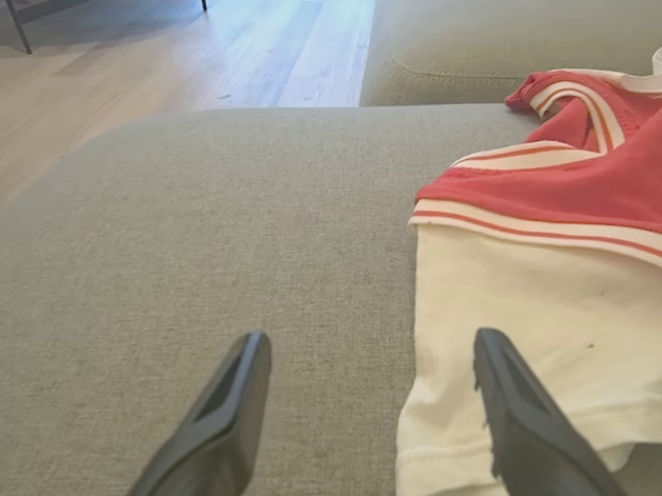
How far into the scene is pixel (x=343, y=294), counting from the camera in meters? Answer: The distance from the camera to pixel (x=343, y=294) is 0.228 m.
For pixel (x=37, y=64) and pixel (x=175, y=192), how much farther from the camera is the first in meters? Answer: The offset in depth of pixel (x=37, y=64) relative to pixel (x=175, y=192) is 1.227 m.
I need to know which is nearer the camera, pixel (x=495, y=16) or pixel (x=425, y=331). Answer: In the comparison between pixel (x=495, y=16) and pixel (x=425, y=331), the closer to the camera is pixel (x=425, y=331).
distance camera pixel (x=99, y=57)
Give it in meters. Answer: Pixel (x=99, y=57) has a depth from the camera of 1.569 m.
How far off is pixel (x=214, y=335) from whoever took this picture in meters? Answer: Pixel (x=214, y=335) appears at a camera distance of 0.217 m.
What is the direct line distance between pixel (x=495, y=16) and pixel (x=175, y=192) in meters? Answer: The 3D distance between pixel (x=495, y=16) and pixel (x=175, y=192) comes to 0.499 m.
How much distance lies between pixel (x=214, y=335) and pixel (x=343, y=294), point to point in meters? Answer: Taking depth into account, pixel (x=214, y=335) and pixel (x=343, y=294) are 0.057 m apart.
